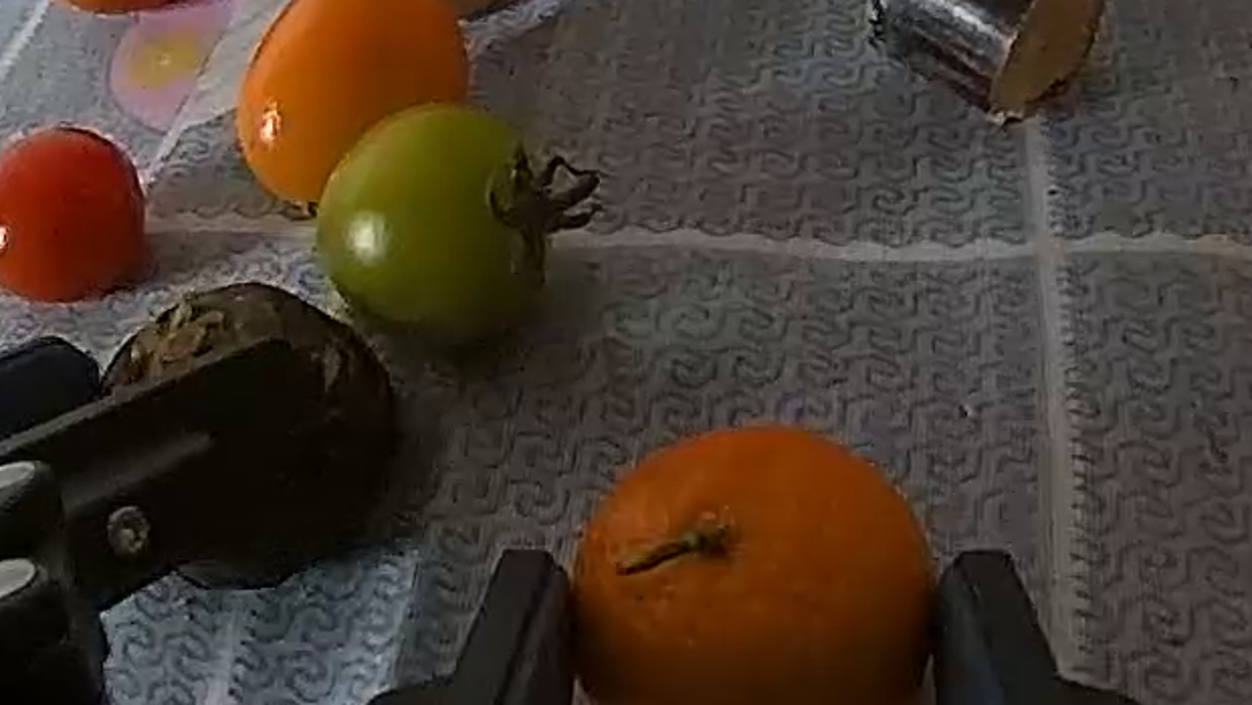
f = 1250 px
> Is the green tomato at pixel column 435, row 217 less broad than 0.06 m? Answer yes or no.
yes
> On the image's horizontal axis, does the green tomato at pixel column 435, row 217 fall left or right of the red tomato at pixel column 53, row 207?
right
